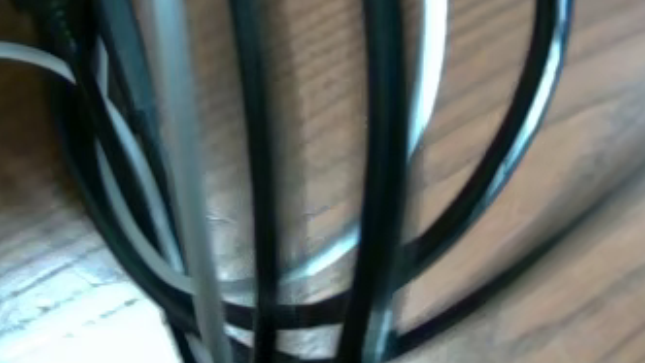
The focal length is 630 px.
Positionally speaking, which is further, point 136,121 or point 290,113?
point 290,113

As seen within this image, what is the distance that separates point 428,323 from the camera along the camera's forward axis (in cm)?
19.1

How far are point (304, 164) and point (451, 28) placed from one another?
5.7cm

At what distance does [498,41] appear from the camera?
189 mm

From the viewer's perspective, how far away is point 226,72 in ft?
0.500

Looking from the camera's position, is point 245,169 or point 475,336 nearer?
point 245,169

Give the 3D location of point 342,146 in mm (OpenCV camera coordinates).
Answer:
(5, -9, 170)

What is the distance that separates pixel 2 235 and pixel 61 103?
0.107 feet

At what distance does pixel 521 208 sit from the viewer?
201mm

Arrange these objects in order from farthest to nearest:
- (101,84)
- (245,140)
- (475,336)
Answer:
(475,336)
(245,140)
(101,84)

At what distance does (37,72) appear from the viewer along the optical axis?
13.2cm

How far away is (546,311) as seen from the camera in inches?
8.37

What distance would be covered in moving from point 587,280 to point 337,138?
10.6 cm

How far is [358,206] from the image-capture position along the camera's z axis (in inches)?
6.88

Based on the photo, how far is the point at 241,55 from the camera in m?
0.154

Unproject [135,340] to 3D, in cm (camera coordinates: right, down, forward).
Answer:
(-4.6, 3.9, 15.1)

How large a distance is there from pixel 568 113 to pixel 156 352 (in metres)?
0.142

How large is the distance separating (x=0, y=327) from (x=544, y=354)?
0.166m

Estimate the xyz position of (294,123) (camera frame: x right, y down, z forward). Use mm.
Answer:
(-8, -15, 163)

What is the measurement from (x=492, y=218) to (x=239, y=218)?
0.263ft

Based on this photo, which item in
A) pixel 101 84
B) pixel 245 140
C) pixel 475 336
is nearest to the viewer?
pixel 101 84

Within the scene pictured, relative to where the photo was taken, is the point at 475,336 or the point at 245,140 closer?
the point at 245,140

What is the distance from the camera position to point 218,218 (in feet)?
0.511
